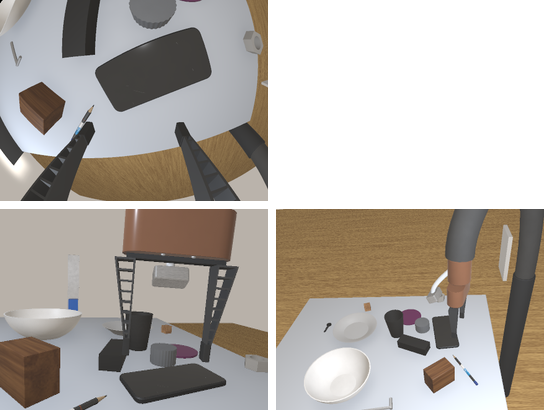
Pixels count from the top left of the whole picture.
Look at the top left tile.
Question: left or right of the gripper, the block @ x=81, y=22?
Answer: Left.

Question: How far are the fingers' ends from the cap @ x=152, y=7? Give it in cm. Round it.
Answer: About 13 centimetres.

Question: Camera distance of the block @ x=81, y=22? Give it in cm. Round it.
Answer: About 9 centimetres.

Question: Along the approach vector, what's the offset from the TCP to the nut @ x=249, y=44? Give it in cm. Round it.
Answer: About 4 centimetres.

Question: Camera view: the nut @ x=249, y=44 left or right of the gripper?
Answer: Right.

Question: If I want the jaws centered on the nut @ x=249, y=44 vertically in the wrist view, how far up or down do I go? Give it in cm. Round it.
Answer: Up: 12 centimetres.

